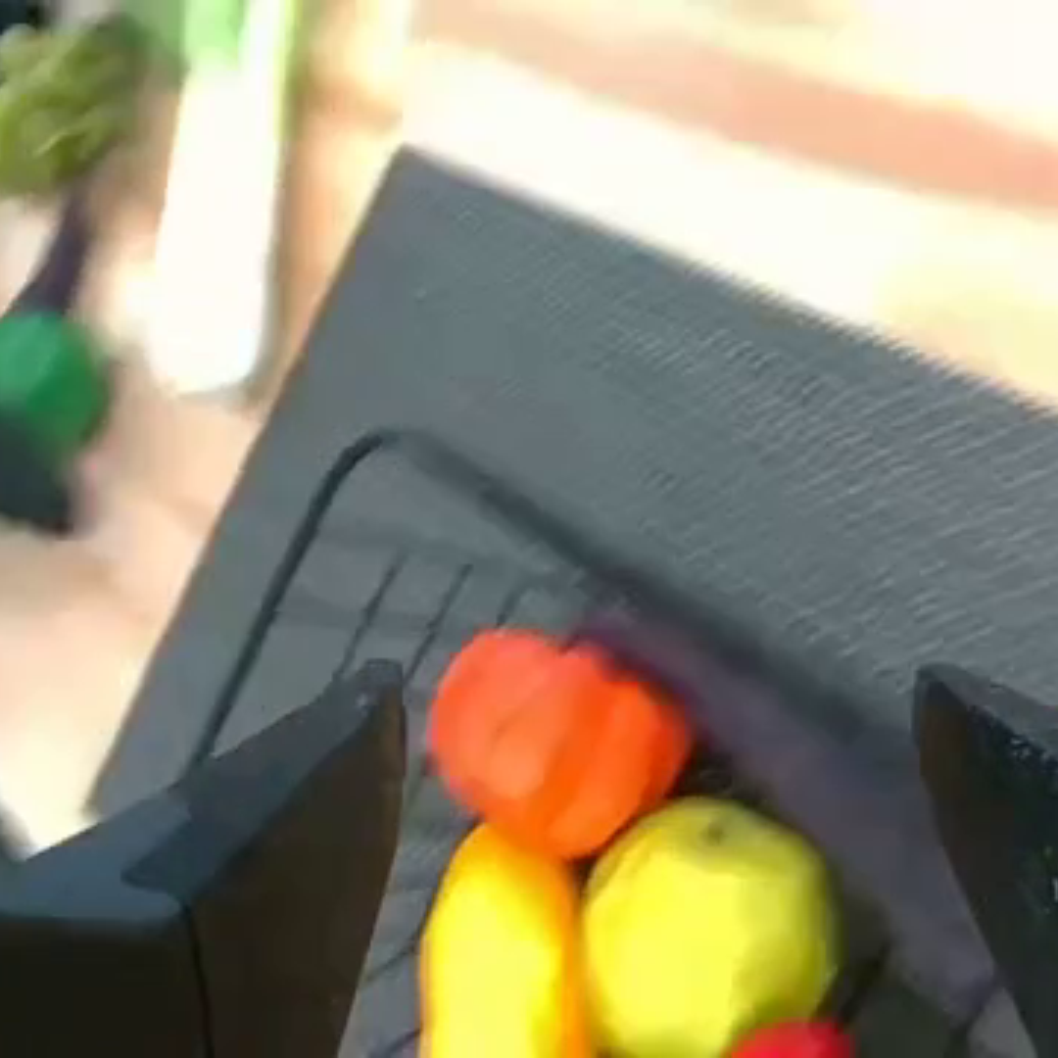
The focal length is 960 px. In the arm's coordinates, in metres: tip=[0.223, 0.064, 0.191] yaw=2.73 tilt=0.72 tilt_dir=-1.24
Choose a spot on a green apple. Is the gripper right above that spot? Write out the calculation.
Green apple: pixel (712, 924)
Where the gripper would land: (968, 687)
Error right in the picture ≈ -0.053 m
Error up in the picture ≈ -0.060 m
Picture right, in the arm's axes = (cos(yaw), sin(yaw)) = (cos(2.73), sin(2.73)) = (-0.916, 0.400)
Picture up, in the arm's axes = (-sin(yaw), cos(yaw)) = (-0.400, -0.916)
Move = error right · picture right + error up · picture up = -0.053 · (-0.916, 0.400) + (-0.060) · (-0.400, -0.916) = (0.073, 0.034) m
Target = tip + move = (0.223, 0.064) + (0.073, 0.034) = (0.296, 0.098) m
Distance to move = √(0.073² + 0.034²) = 0.081 m
Lined up (within 0.02 m)? 0.081 ≥ 0.02, so no
